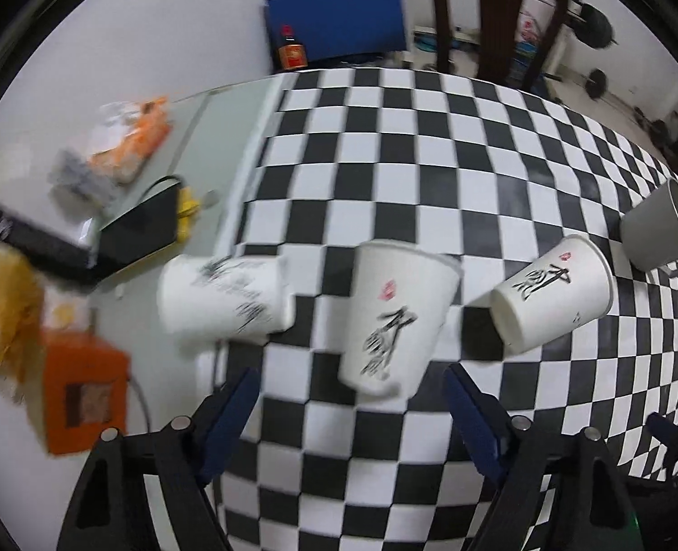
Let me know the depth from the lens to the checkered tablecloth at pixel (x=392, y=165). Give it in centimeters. 24.4 centimeters
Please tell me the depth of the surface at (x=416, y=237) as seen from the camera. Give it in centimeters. 22.2 centimeters
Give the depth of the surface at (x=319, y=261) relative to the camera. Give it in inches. 9.0 inches
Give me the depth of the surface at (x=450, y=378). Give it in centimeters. 9.6 centimeters
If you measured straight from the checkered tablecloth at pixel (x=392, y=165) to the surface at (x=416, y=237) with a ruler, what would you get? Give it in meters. 0.077 meters
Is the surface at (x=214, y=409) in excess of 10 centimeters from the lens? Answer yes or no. no
